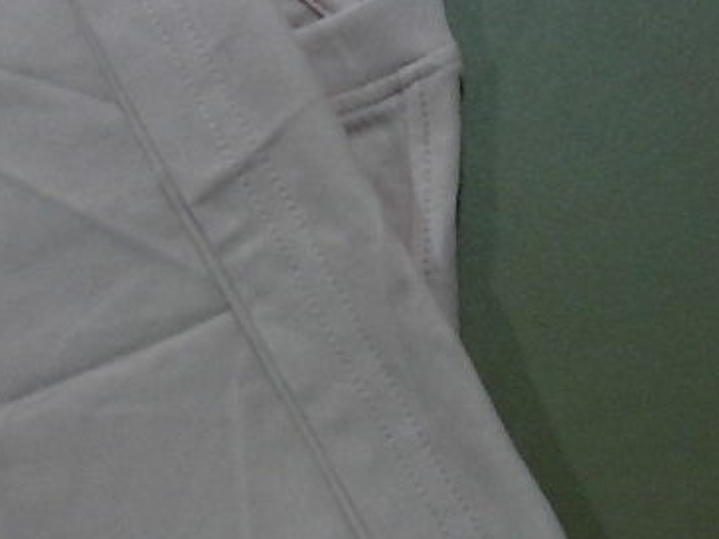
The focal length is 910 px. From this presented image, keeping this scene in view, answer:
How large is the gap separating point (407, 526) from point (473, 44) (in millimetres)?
103

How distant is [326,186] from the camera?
195 mm

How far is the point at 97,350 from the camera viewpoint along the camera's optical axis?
0.201 m

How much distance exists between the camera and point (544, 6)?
7.57 inches

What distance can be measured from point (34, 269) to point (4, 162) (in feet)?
0.080

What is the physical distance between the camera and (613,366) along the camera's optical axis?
18.6 cm

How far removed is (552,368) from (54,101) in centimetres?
12.2

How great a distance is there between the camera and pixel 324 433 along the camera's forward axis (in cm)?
19.3

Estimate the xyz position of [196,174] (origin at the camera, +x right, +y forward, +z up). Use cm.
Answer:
(-3.5, 19.9, 2.0)

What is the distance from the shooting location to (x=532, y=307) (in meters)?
0.189

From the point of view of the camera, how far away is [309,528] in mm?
192

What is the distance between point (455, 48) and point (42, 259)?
100 millimetres

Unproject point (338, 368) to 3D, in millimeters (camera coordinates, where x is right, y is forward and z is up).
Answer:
(-4, 193, -21)

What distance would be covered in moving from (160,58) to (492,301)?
89 millimetres

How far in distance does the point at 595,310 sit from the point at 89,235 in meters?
0.109

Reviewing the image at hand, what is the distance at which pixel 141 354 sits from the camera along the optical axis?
0.654ft

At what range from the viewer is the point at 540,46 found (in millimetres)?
192

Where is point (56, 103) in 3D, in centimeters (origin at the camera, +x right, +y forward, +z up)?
(-6.6, 20.4, 3.6)
